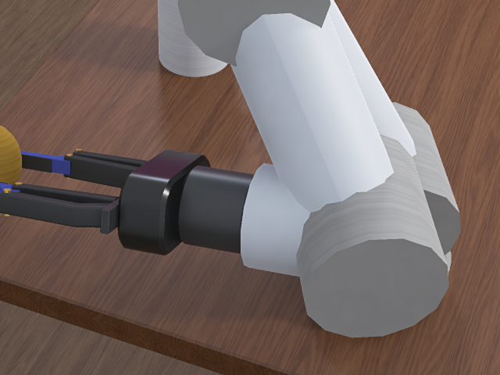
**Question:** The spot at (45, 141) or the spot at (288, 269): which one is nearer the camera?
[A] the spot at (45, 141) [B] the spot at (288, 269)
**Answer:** B

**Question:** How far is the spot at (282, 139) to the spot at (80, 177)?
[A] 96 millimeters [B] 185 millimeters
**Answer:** B

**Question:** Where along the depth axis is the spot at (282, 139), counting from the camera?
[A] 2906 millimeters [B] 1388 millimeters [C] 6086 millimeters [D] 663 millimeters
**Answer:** D

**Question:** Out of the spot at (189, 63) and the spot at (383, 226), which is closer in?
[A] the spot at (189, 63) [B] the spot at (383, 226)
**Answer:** B

